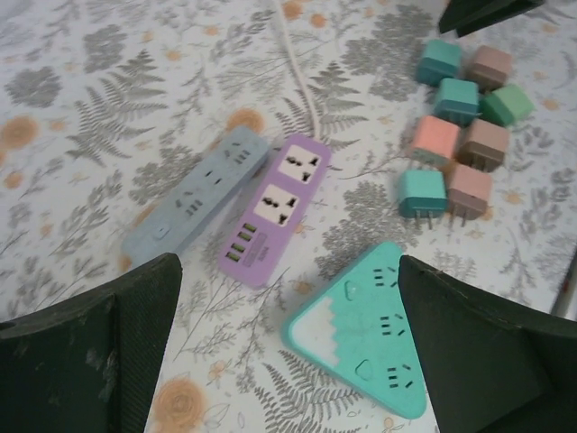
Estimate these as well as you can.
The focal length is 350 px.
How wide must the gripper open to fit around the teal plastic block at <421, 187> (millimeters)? 45 millimeters
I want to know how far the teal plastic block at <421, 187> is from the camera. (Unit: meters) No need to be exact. 0.35 meters
